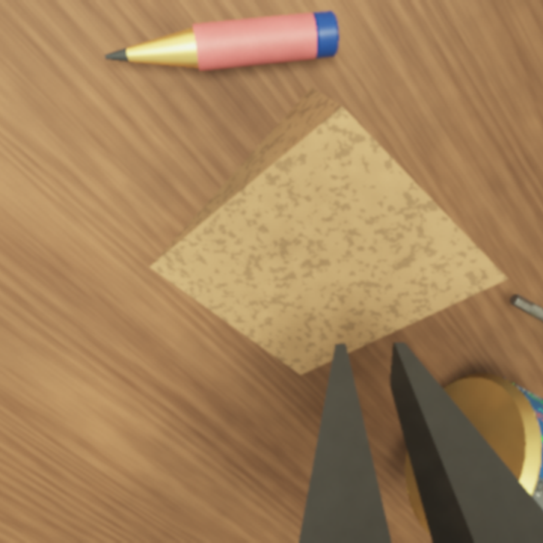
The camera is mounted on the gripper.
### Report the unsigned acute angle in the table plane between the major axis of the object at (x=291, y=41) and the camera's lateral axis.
6 degrees

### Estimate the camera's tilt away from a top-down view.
26 degrees

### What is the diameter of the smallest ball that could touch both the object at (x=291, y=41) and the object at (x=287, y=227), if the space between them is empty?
11 mm

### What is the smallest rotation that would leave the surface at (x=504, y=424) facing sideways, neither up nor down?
0 degrees

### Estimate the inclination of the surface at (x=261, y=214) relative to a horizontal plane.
26 degrees

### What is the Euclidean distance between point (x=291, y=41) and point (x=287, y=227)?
69 mm

